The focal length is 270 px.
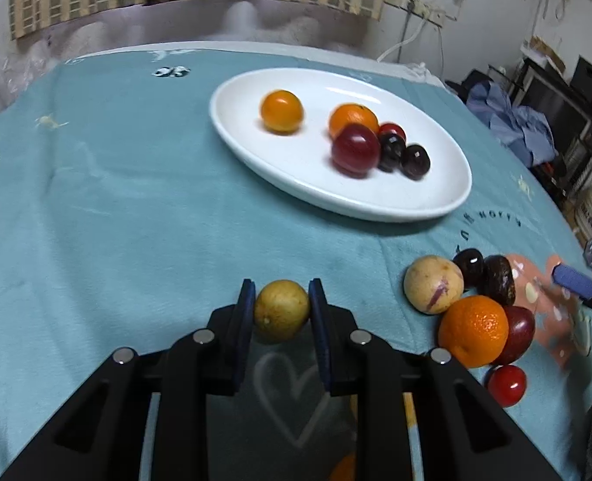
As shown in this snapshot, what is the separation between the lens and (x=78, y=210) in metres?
0.138

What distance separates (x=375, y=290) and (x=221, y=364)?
0.358ft

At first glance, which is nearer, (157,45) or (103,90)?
(103,90)

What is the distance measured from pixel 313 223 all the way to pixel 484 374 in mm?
160

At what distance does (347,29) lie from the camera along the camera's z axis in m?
0.804

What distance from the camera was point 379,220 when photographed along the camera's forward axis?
0.554 feet

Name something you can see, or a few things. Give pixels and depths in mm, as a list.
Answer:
- teal cloth (106, 202): 149 mm

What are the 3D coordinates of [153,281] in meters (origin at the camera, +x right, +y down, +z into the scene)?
(-0.076, 0.024, 0.130)

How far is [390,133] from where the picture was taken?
21.2 centimetres

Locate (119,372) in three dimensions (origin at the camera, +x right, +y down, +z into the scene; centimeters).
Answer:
(-4.9, 3.9, 5.7)

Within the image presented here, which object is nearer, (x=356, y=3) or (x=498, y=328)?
(x=498, y=328)

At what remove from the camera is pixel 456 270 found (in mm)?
143

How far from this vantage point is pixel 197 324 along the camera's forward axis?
123mm

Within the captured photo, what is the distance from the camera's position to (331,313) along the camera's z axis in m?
0.095

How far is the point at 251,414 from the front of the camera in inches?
4.09

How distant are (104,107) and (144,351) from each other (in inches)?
10.61

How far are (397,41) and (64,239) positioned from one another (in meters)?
1.270

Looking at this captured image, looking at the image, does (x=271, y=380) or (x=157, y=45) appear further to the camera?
(x=157, y=45)
